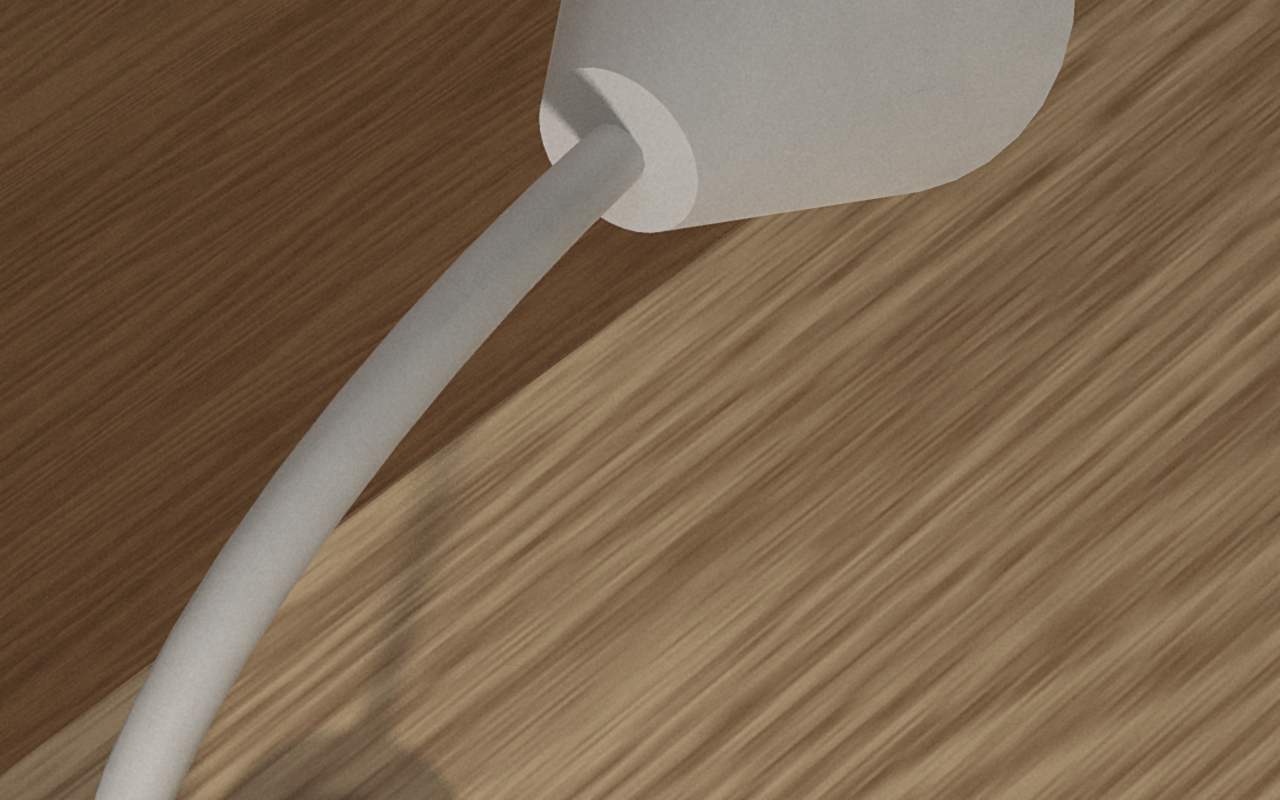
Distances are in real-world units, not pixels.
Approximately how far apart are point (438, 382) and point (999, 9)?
0.150 m

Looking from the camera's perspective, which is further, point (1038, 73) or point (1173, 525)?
point (1173, 525)

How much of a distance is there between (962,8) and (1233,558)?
44.9 cm

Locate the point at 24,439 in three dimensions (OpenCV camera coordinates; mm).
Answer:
(-643, 41, 1397)

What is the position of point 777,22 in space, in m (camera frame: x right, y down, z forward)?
(0.028, -0.077, 0.272)

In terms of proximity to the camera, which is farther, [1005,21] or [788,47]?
[1005,21]

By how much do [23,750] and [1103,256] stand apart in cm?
112.7

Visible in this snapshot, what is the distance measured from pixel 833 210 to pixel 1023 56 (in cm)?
39.2

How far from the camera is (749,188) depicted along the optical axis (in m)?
0.287

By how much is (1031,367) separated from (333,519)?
50.3cm

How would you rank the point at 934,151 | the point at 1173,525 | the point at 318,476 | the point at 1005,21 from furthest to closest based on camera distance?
the point at 1173,525, the point at 934,151, the point at 1005,21, the point at 318,476

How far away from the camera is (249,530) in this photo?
23.6cm

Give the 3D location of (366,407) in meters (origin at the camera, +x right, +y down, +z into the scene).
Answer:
(-0.049, 0.001, 0.239)

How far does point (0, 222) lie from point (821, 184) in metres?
1.386

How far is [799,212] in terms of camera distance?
2.286 ft

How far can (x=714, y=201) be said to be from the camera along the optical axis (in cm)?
28.4

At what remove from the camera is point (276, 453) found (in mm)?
1392

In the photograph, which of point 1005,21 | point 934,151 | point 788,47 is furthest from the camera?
point 934,151

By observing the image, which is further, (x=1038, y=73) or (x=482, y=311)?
(x=1038, y=73)

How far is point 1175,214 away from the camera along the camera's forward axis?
2.283 feet

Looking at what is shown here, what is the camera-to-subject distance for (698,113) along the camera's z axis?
0.885 feet

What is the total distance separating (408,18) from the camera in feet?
5.030

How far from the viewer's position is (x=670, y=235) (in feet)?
4.784
